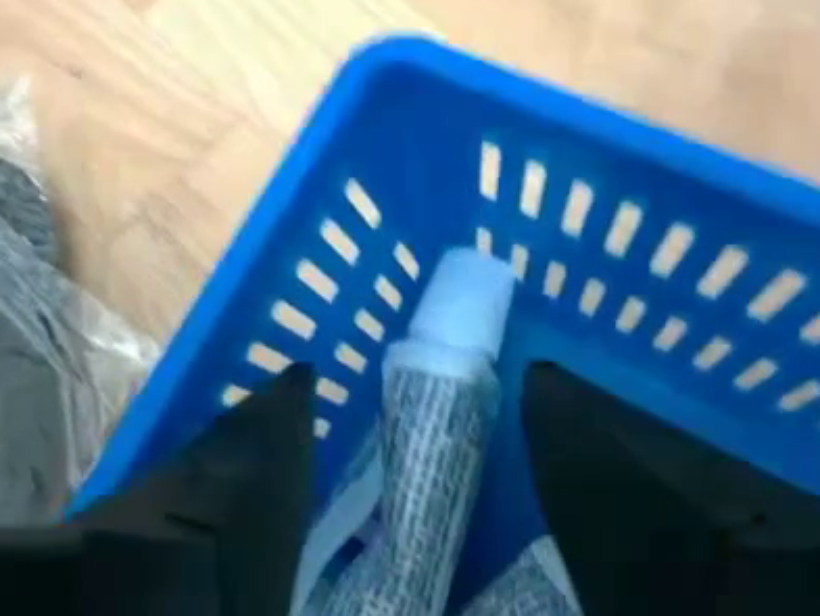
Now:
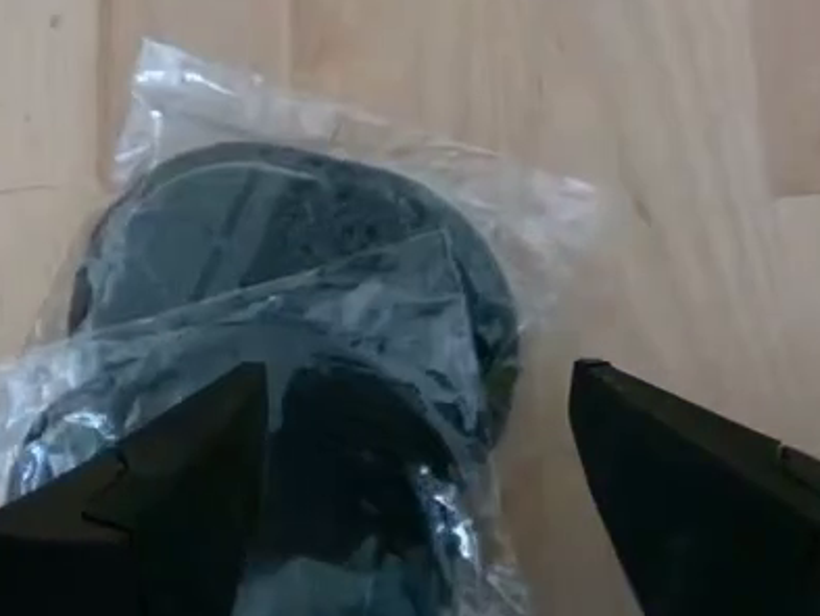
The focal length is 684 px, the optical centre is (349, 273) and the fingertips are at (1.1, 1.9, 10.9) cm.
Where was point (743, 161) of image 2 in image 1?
[110, 7]
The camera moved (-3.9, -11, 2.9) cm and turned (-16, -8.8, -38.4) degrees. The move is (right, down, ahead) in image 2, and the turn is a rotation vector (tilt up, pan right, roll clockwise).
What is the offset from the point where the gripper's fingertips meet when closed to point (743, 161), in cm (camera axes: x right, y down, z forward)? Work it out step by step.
Match in image 1: (110, 7)
Lens distortion: small
With the camera's turn undone = (110, 7) rotated by (16, 8.8, 38.4) degrees = (500, -303)
Shift in y = -303 − 161 = -464 px
Pixels from centre = -303 − 273 = -576 px
Depth = (focal length × move down − pixels from centre × move ahead) / shift = (684 × (-11) − (-576) × 2.9) / (-464) = (-7524 − (-1670.4)) / (-464) = -5853.6 / (-464) = 12.6 cm
Right of the camera = (x − centre x) × depth / focal length = (743 − 349) × 12.6 / 684 = 7.3 cm
Down from the camera = (y − centre y) × depth / focal length = (161 − 273) × 12.6 / 684 = -2.1 cm
From the fingertips = (right, down, depth) − fingertips = (7.3, -2.1, 12.6) − (1.1, 1.9, 10.9) = (6.2, -4.0, 1.7) cm
Is that point where the fingertips would close? no
